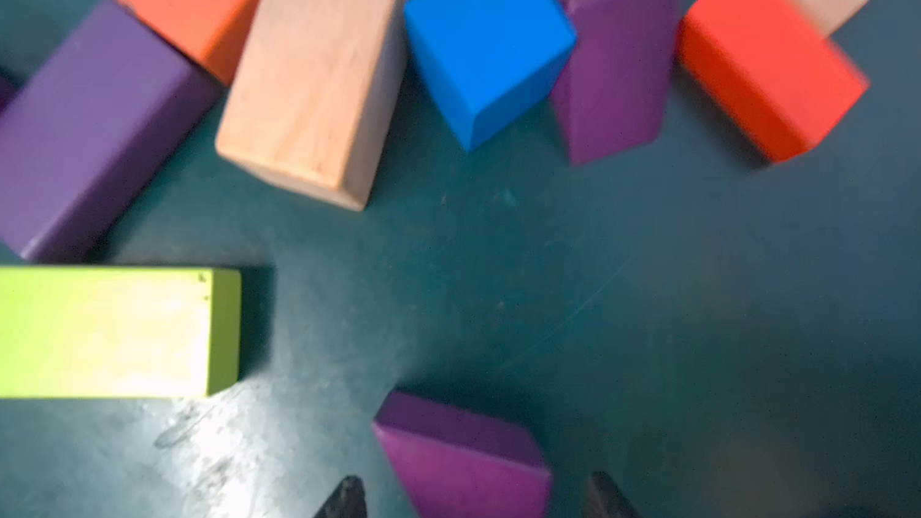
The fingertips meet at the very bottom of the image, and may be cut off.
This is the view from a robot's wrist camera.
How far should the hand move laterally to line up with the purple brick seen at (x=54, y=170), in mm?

left: 107 mm

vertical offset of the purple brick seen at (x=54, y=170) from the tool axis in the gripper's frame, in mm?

up: 61 mm

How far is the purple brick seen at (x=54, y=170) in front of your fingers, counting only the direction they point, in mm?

41 mm

